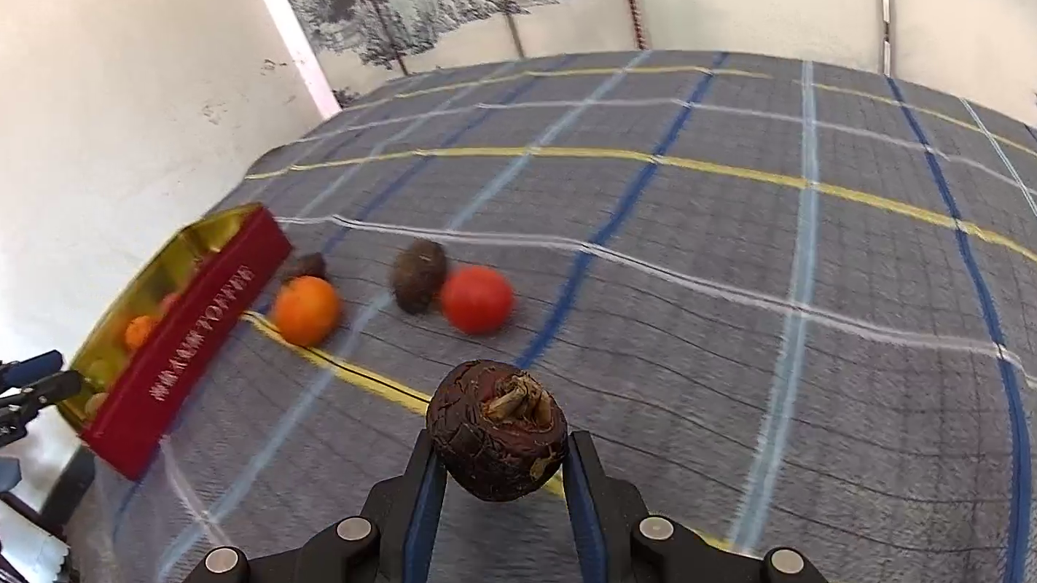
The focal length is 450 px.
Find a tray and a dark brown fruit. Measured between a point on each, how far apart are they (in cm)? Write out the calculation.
Tray: at (194, 337), depth ≈ 25.9 cm
Dark brown fruit: at (498, 441), depth ≈ 11.1 cm
Difference across the image ≈ 21.5 cm
Depth difference = 25.9 − 11.1 = 14.8 cm
Distance = √(difference across the image² + depth difference²) = √(21.5² + 14.8²) = 26.1 cm
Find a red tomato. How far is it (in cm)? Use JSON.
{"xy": [476, 299], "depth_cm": 19.2}
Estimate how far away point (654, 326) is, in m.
0.180
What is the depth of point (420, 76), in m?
0.718
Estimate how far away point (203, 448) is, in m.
0.209
